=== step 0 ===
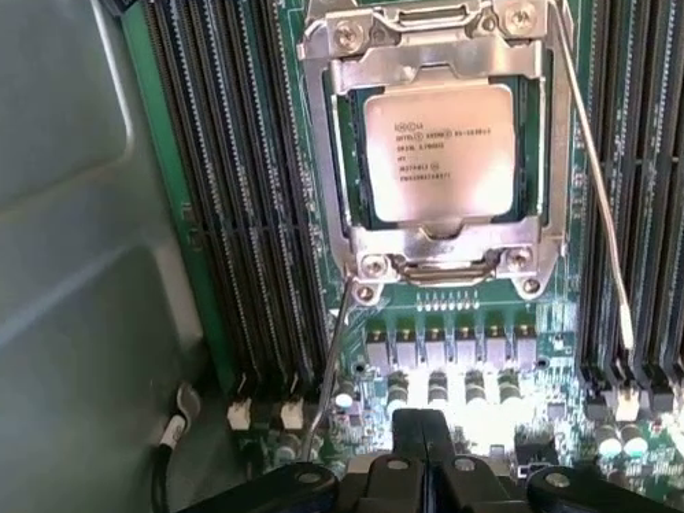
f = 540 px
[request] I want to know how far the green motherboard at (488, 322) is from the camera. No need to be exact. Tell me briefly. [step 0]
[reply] Roughly 188 mm.
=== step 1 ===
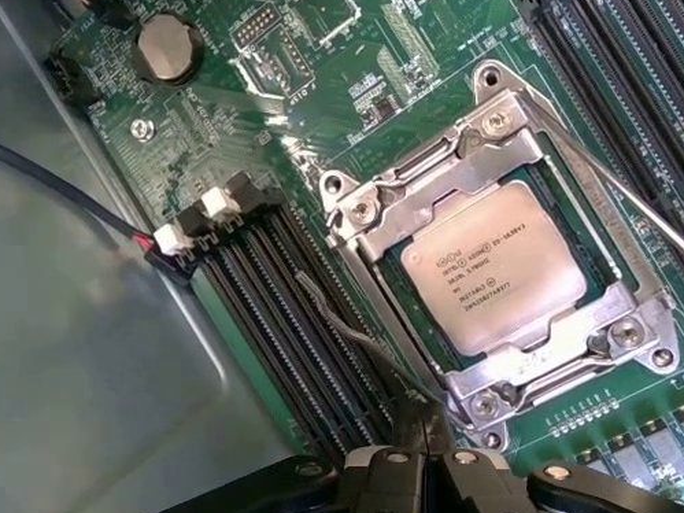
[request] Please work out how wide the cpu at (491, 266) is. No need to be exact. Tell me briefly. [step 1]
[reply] Looks like 43 mm.
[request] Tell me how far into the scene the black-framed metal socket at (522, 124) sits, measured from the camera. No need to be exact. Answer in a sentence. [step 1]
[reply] Its depth is about 147 mm.
